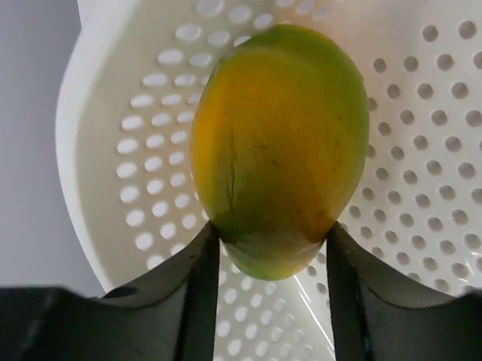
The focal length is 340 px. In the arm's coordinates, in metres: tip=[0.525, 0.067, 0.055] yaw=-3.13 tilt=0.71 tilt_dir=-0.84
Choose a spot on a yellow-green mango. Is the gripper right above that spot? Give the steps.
Yellow-green mango: pixel (280, 128)
Spot straight below the gripper: (312, 190)
Error right in the picture ~ 0.017 m (measured parallel to the ground, though from here the point appears left of the landing spot)
Error up in the picture ~ 0.048 m
Picture right, in the arm's axes = (cos(yaw), sin(yaw)) = (cos(-3.13), sin(-3.13)) = (-1.000, -0.012)
Picture up, in the arm's axes = (-sin(yaw), cos(yaw)) = (0.012, -1.000)
Move = error right * picture right + error up * picture up = 0.017 * (-1.000, -0.012) + 0.048 * (0.012, -1.000) = (-0.016, -0.048) m
New position = tip + move = (0.525, 0.067) + (-0.016, -0.048) = (0.509, 0.019) m
Length of the move = sqrt((-0.016)**2 + (-0.048)**2) = 0.051 m
Lined up (within 0.02 m)? 0.051 >= 0.02, so no
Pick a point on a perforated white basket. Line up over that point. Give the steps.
Perforated white basket: pixel (452, 52)
Spot straight below the gripper: (312, 190)
Error right in the picture ~ 0.059 m
Error up in the picture ~ 0.069 m
Picture right, in the arm's axes = (cos(yaw), sin(yaw)) = (cos(-3.13), sin(-3.13)) = (-1.000, -0.012)
Picture up, in the arm's axes = (-sin(yaw), cos(yaw)) = (0.012, -1.000)
Move = error right * picture right + error up * picture up = 0.059 * (-1.000, -0.012) + 0.069 * (0.012, -1.000) = (-0.058, -0.070) m
New position = tip + move = (0.525, 0.067) + (-0.058, -0.070) = (0.467, -0.003) m
Length of the move = sqrt((-0.058)**2 + (-0.070)**2) = 0.091 m
Lined up before the move (within 0.02 m)? 0.091 >= 0.02, so no
